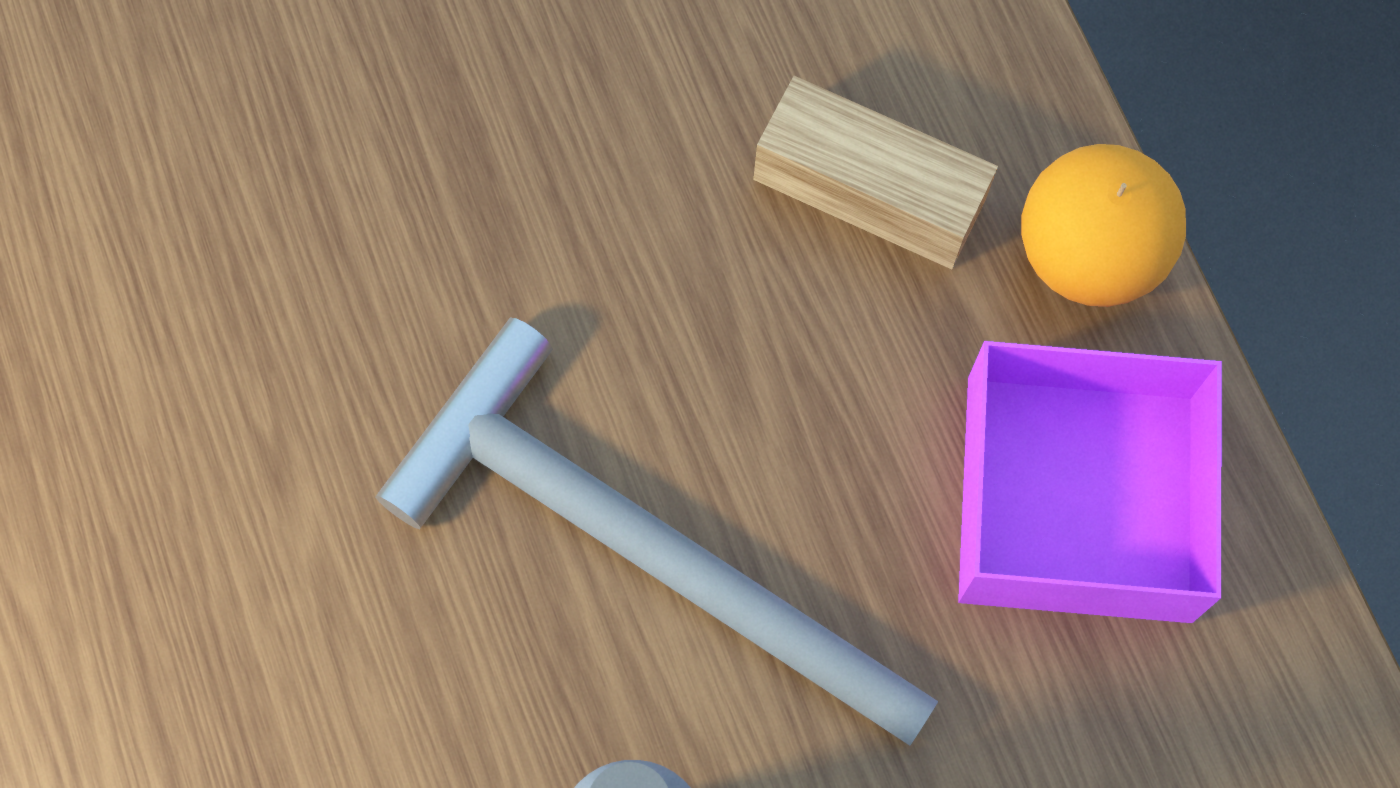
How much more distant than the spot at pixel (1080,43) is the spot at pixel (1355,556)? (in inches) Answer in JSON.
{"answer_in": 29.7}

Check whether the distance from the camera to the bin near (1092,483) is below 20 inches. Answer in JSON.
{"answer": false}

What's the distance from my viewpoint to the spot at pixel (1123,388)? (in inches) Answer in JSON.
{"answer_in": 39.6}

